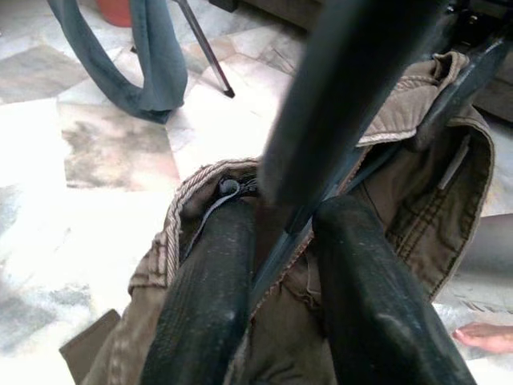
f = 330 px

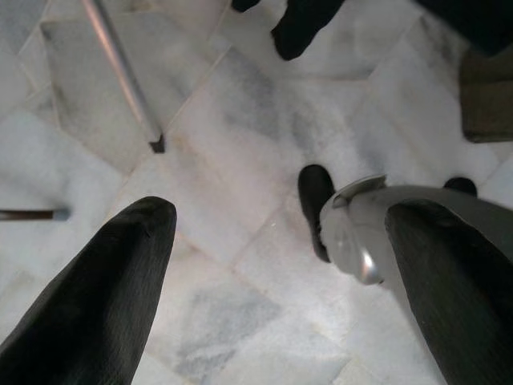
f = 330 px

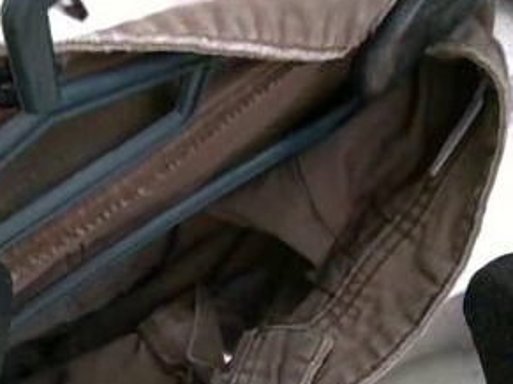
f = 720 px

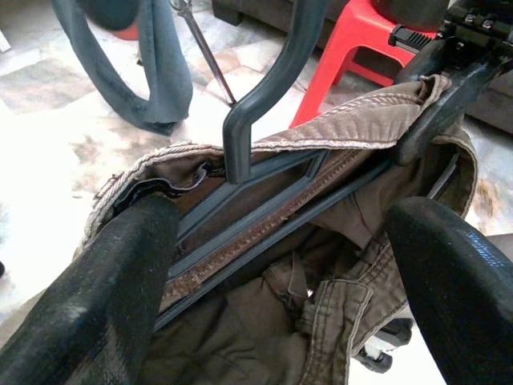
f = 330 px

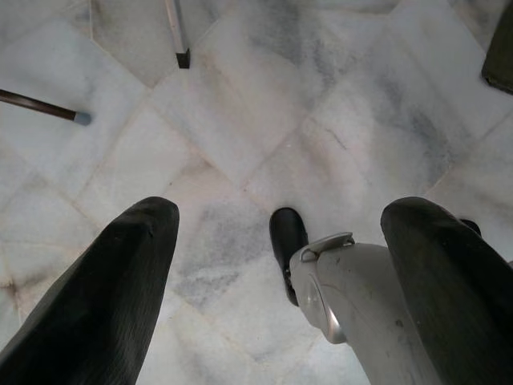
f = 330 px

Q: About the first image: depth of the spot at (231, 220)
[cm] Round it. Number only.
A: 8
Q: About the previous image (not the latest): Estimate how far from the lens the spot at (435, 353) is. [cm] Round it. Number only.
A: 7
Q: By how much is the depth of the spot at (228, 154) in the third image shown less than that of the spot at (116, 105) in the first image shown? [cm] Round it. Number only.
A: 82
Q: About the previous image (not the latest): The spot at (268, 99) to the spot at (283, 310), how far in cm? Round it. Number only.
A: 20
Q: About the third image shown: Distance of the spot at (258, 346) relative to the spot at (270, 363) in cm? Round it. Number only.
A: 1
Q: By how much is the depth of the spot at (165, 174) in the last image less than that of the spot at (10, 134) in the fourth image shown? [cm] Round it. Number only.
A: 34
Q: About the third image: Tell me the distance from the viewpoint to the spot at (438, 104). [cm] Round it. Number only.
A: 26
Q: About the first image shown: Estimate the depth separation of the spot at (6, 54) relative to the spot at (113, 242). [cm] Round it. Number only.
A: 24
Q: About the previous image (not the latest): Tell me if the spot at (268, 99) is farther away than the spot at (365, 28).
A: no
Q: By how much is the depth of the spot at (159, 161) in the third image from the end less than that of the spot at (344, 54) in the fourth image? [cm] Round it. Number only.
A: 63
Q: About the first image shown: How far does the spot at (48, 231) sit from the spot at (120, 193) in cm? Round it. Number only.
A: 21
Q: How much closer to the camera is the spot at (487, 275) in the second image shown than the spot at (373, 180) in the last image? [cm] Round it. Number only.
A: 57
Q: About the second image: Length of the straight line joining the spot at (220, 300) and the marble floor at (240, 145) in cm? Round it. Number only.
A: 31
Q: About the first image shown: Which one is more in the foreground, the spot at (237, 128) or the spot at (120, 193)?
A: spot at (120, 193)
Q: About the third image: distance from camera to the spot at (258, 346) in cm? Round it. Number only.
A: 27
